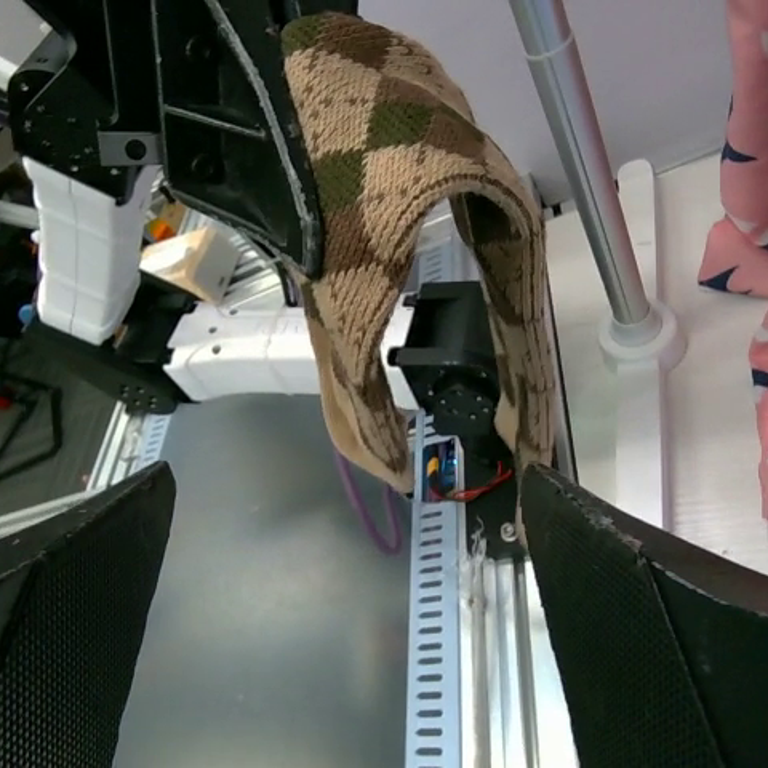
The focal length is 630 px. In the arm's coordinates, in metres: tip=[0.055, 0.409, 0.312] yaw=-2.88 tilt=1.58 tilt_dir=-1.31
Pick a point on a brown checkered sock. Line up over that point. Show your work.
Brown checkered sock: pixel (396, 143)
Spot straight below the gripper: (623, 724)
Offset right in the image ~ 0.041 m, after correcting for the viewing angle (in raw pixels, the point is left of the landing spot)
Offset up in the image ~ 0.034 m
Image right, in the arm's axes = (cos(yaw), sin(yaw)) = (cos(-2.88), sin(-2.88)) = (-0.966, -0.259)
Image up, in the arm's axes = (-sin(yaw), cos(yaw)) = (0.259, -0.966)
Move = offset right * image right + offset up * image up = 0.041 * (-0.966, -0.259) + 0.034 * (0.259, -0.966) = (-0.031, -0.043) m
Goal = tip + move = (0.055, 0.409) + (-0.031, -0.043) = (0.024, 0.366) m
Length of the move = sqrt((-0.031)**2 + (-0.043)**2) = 0.053 m
Lined up before the move (within 0.02 m)? 0.053 >= 0.02, so no
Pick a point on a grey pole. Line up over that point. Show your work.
Grey pole: pixel (551, 52)
Spot straight below the gripper: (623, 724)
Offset right in the image ~ 0.085 m, after correcting for the viewing angle (in raw pixels, the point is left of the landing spot)
Offset up in the image ~ 0.227 m
Image right, in the arm's axes = (cos(yaw), sin(yaw)) = (cos(-2.88), sin(-2.88)) = (-0.966, -0.259)
Image up, in the arm's axes = (-sin(yaw), cos(yaw)) = (0.259, -0.966)
Move = offset right * image right + offset up * image up = 0.085 * (-0.966, -0.259) + 0.227 * (0.259, -0.966) = (-0.023, -0.241) m
Goal = tip + move = (0.055, 0.409) + (-0.023, -0.241) = (0.032, 0.168) m
Length of the move = sqrt((-0.023)**2 + (-0.241)**2) = 0.242 m
Lined up before the move (within 0.02 m)? 0.242 >= 0.02, so no
